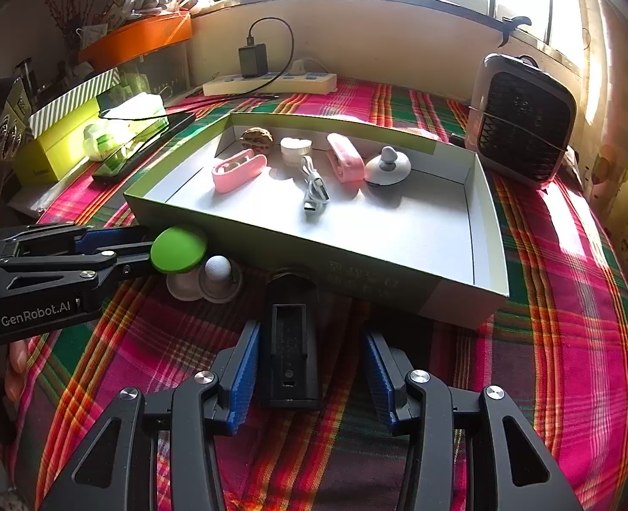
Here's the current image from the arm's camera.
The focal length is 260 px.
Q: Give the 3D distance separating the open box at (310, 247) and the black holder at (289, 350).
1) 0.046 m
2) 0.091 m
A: 1
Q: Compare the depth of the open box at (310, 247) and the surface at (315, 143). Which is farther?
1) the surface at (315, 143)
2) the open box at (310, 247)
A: 1
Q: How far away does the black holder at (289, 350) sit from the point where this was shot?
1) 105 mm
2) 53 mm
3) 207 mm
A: 1
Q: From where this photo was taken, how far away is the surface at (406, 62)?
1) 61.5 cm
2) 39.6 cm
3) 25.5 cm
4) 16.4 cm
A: 2
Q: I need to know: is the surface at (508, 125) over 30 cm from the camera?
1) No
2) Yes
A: 1
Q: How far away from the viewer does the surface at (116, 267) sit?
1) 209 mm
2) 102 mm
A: 2
